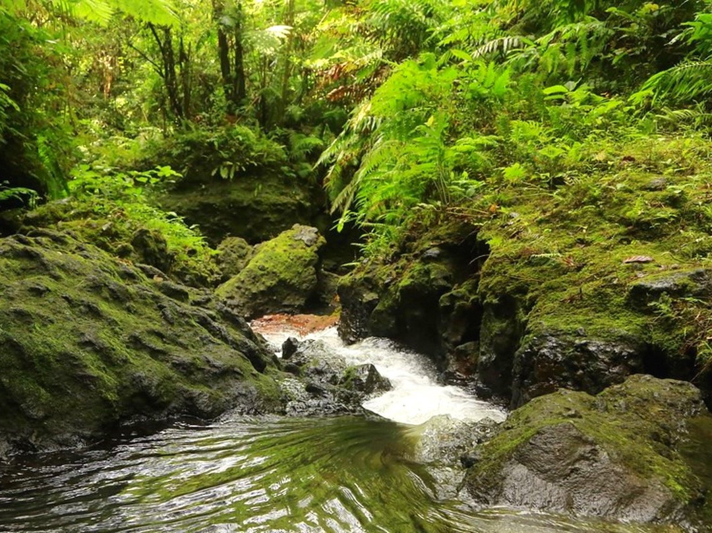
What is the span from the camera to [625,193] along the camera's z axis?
4301mm

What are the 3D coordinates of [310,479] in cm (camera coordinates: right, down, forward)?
(-20, 93, 230)

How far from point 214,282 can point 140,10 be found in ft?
15.7

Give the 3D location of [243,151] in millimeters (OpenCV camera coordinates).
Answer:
(-2545, -2605, 11906)

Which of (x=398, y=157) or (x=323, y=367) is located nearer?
(x=323, y=367)

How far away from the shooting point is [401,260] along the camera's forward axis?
19.2 ft

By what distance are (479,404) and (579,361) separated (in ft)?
3.45

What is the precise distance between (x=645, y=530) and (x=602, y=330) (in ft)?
4.85

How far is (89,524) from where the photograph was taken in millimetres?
1889

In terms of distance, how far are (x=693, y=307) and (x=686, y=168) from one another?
188 cm

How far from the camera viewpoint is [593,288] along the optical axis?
345 cm

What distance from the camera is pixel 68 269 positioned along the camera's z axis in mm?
3746

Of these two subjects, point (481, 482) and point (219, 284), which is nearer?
point (481, 482)

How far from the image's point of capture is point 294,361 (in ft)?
16.9

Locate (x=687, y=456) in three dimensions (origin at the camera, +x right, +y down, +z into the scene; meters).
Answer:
(1.42, 0.81, 2.25)

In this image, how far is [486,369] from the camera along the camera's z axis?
13.5 feet

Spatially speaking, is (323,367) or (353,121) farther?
(353,121)

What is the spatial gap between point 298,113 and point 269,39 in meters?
2.29

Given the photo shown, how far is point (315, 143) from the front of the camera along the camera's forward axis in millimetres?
12180

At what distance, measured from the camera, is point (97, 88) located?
557 inches

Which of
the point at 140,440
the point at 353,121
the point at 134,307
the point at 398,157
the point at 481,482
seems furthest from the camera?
the point at 353,121

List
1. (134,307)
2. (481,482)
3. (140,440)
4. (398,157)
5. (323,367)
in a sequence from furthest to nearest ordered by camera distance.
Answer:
(398,157)
(323,367)
(134,307)
(140,440)
(481,482)

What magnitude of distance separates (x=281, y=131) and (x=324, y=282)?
15.1ft
